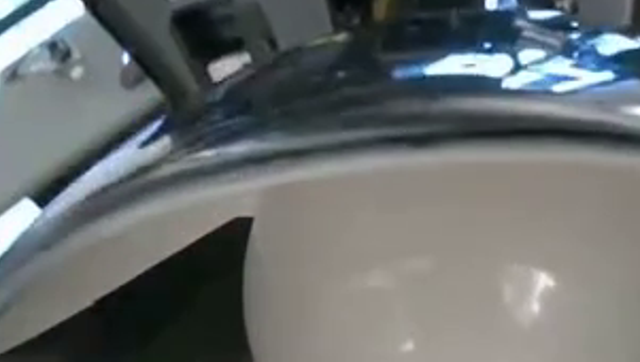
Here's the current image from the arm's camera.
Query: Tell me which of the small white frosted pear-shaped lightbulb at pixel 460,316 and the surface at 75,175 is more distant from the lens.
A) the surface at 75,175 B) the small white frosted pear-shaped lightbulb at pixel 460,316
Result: A) the surface at 75,175
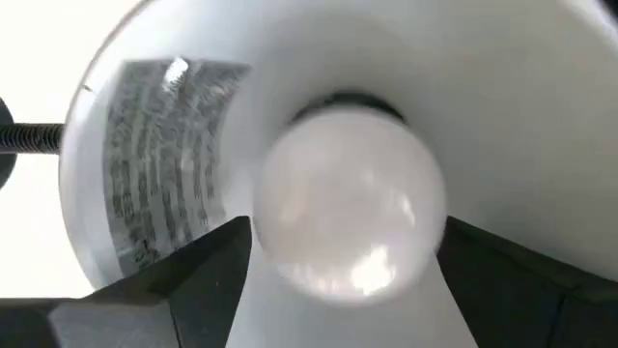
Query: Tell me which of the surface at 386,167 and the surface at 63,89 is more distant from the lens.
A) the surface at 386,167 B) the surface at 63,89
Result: B) the surface at 63,89
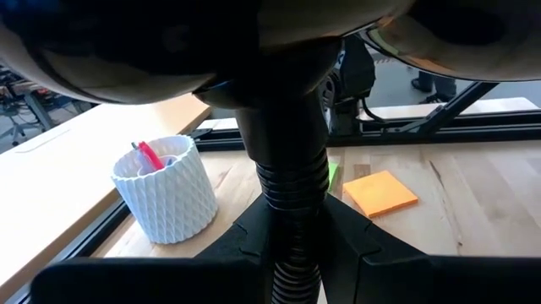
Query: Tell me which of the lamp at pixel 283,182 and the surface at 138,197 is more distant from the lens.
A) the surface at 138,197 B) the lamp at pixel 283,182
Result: A) the surface at 138,197
